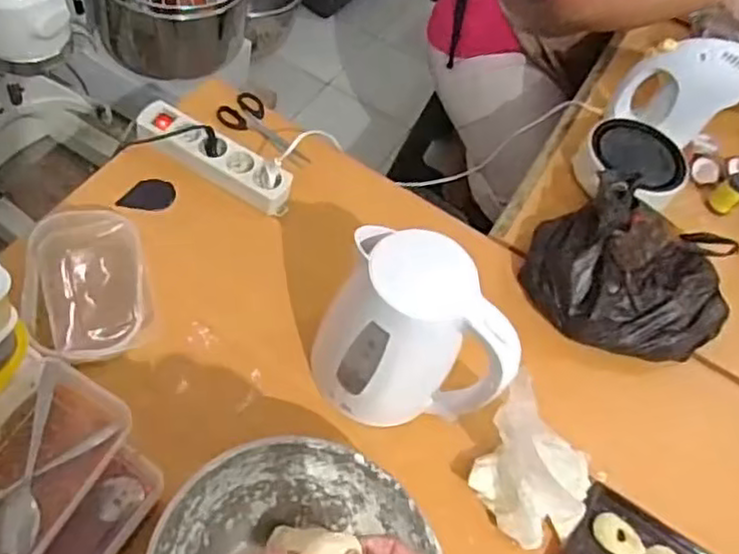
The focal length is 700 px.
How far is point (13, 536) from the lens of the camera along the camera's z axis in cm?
57.2

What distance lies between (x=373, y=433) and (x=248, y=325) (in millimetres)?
192

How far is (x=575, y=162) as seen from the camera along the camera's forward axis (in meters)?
1.06

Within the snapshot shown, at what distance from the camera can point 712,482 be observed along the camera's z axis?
0.91 meters

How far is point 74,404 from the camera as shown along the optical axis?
2.032 feet

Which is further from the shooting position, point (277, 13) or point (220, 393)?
point (277, 13)

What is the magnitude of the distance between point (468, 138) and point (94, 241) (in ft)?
2.94

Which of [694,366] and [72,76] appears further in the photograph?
[72,76]

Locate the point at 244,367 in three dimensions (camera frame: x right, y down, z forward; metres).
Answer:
(-0.148, 0.105, 0.801)

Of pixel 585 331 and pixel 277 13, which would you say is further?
pixel 277 13

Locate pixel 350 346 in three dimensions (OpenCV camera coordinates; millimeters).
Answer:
(-23, 70, 712)

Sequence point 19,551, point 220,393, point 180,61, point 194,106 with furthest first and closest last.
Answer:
point 180,61 > point 194,106 > point 220,393 > point 19,551

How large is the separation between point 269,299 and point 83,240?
0.23m

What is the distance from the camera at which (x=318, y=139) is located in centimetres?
95.4

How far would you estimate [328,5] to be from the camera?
205.3cm

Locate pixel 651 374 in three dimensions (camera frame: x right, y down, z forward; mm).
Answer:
(353, 123, 960)

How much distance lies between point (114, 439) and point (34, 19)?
847mm

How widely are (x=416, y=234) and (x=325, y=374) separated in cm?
20.5

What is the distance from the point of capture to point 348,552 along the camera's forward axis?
1.353 ft

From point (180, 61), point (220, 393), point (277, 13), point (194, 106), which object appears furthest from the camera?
point (277, 13)

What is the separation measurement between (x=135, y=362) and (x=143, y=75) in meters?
1.00

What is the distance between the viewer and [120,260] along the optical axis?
785mm

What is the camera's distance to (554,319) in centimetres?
90.3
